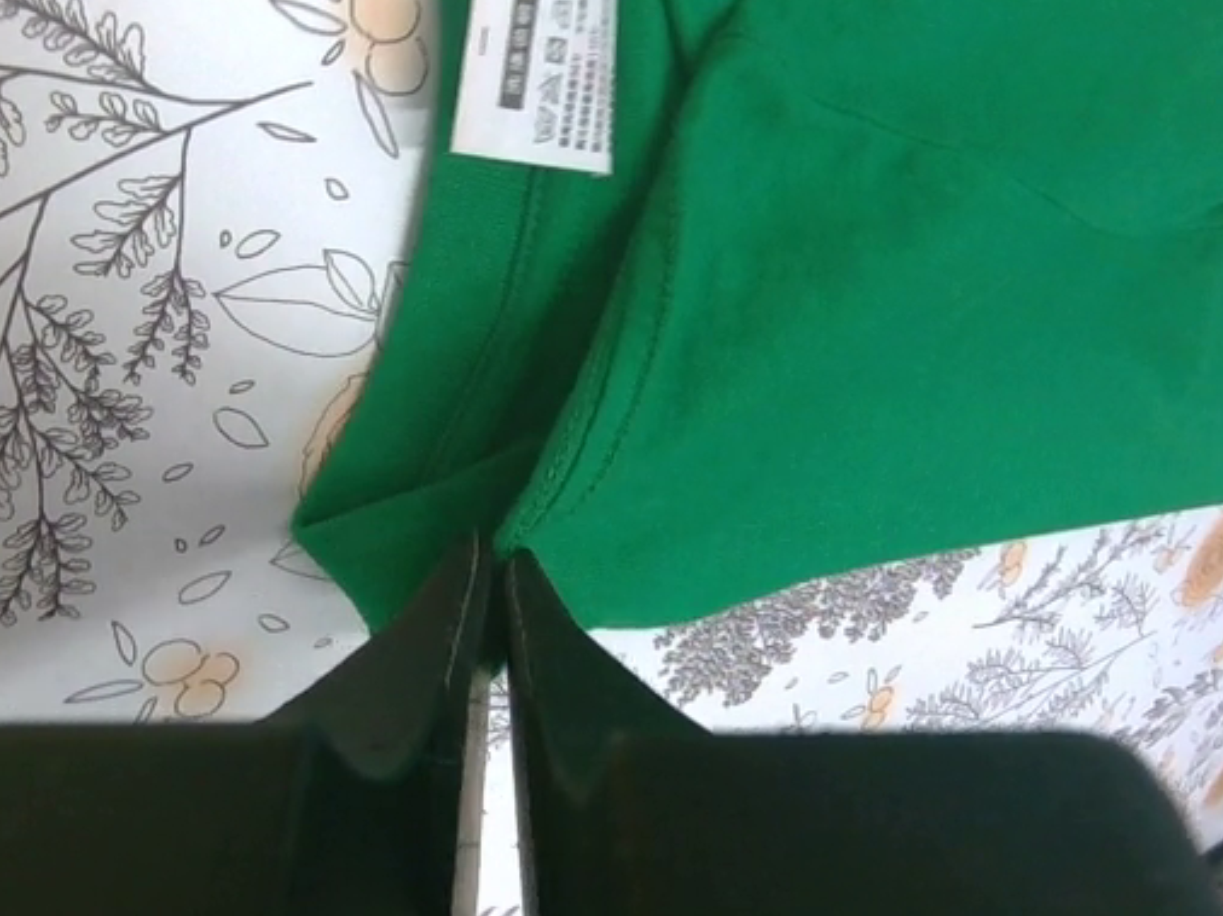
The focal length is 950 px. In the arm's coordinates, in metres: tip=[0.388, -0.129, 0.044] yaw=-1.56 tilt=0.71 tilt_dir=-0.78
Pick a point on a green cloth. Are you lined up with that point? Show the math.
Green cloth: pixel (924, 274)
Going straight down, the gripper lands at: (491, 565)
Offset right in the picture: about 0.096 m
Offset up in the picture: about 0.035 m
Picture right, in the arm's axes = (cos(yaw), sin(yaw)) = (cos(-1.56), sin(-1.56)) = (0.011, -1.000)
Picture up, in the arm's axes = (-sin(yaw), cos(yaw)) = (1.000, 0.011)
Move = offset right * picture right + offset up * picture up = 0.096 * (0.011, -1.000) + 0.035 * (1.000, 0.011) = (0.036, -0.096) m
Target = tip + move = (0.388, -0.129) + (0.036, -0.096) = (0.424, -0.225) m
Length of the move = sqrt(0.036^2 + (-0.096)^2) = 0.103 m
Lined up (within 0.02 m)? 0.103 >= 0.02, so no
